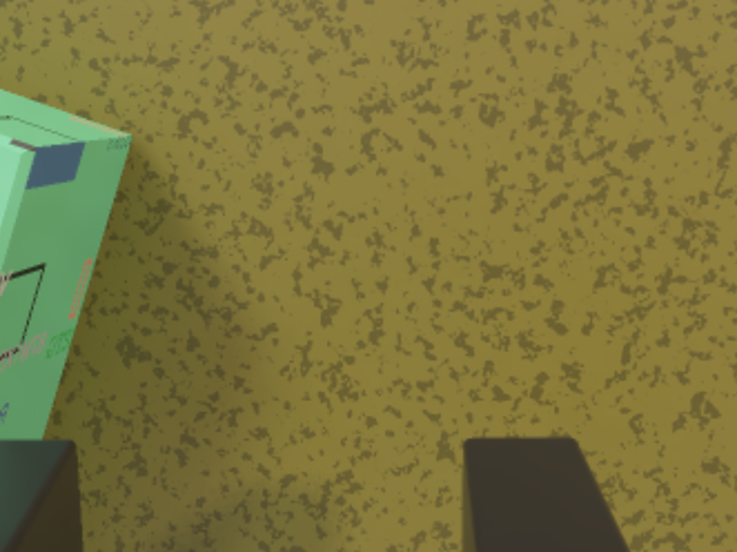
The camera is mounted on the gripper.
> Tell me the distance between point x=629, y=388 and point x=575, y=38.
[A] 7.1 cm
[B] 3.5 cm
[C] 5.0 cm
B
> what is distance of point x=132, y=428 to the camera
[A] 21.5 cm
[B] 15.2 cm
B
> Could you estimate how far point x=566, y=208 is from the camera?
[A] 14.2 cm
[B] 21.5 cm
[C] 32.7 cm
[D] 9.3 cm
A
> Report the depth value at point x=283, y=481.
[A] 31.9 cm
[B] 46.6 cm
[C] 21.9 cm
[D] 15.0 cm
D
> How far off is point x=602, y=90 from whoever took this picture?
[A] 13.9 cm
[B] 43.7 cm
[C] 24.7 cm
A
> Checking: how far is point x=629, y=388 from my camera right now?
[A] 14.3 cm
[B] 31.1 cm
A
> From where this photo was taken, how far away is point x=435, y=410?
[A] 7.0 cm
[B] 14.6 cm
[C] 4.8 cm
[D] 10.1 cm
B
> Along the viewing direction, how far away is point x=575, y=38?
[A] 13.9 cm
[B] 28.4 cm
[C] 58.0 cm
A
